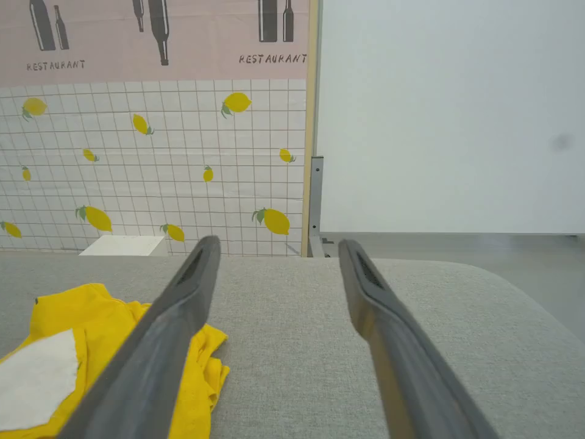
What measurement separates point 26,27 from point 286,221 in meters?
0.88

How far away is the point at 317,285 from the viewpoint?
399 mm

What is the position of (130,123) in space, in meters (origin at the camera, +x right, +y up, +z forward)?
(-0.462, 0.274, 0.812)

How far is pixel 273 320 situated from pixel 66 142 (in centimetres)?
89.2

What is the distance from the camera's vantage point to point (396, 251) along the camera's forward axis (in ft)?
3.94

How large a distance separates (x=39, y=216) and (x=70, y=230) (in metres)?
0.11

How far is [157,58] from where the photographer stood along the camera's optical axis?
0.75 meters

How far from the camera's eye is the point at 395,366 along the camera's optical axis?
67 millimetres

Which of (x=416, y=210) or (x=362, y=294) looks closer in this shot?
(x=362, y=294)

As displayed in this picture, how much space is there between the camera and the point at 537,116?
100.2 cm

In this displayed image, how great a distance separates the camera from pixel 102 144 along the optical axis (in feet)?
2.74

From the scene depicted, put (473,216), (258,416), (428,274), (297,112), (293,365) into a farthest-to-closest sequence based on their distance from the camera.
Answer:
(473,216)
(297,112)
(428,274)
(293,365)
(258,416)

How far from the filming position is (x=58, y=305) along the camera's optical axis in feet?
0.78

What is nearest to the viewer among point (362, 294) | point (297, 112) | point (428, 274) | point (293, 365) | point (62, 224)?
point (362, 294)

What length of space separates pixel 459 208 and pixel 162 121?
3.462ft

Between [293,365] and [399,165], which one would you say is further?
[399,165]

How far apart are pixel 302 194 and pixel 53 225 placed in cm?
85.2

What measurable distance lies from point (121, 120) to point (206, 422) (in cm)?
85.7

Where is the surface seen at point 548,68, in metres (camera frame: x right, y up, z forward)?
(0.788, 0.465, 0.941)

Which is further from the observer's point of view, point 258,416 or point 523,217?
point 523,217

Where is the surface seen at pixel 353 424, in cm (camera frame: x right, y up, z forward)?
(4.6, -15.6, 22.8)

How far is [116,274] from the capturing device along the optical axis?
1.312ft

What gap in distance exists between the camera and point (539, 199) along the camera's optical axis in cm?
112.2
